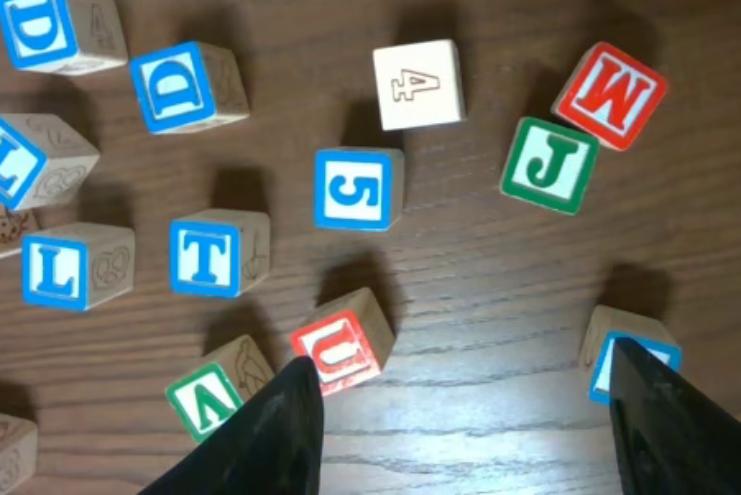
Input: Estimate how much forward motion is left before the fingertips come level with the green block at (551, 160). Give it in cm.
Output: 11.3 cm
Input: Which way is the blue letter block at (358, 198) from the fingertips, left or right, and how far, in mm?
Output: 36 mm to the left
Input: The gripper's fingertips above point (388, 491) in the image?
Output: Yes
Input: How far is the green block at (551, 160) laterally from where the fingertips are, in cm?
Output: 3.7 cm to the right
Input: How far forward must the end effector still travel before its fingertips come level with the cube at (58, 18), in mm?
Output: 145 mm
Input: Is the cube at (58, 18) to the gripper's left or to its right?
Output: Left
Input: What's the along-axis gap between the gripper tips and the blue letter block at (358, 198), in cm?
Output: 11.5 cm
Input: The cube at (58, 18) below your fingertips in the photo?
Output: No
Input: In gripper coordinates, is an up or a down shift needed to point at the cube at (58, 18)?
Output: Up
